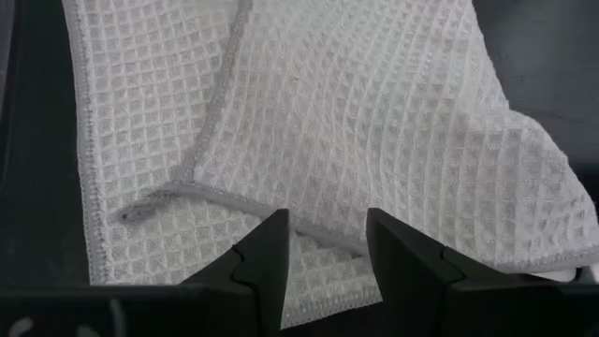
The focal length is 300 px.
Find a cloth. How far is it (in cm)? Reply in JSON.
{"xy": [316, 107], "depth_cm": 13.7}
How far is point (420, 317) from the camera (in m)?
0.069
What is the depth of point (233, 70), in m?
0.144
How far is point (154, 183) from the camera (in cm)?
13.1
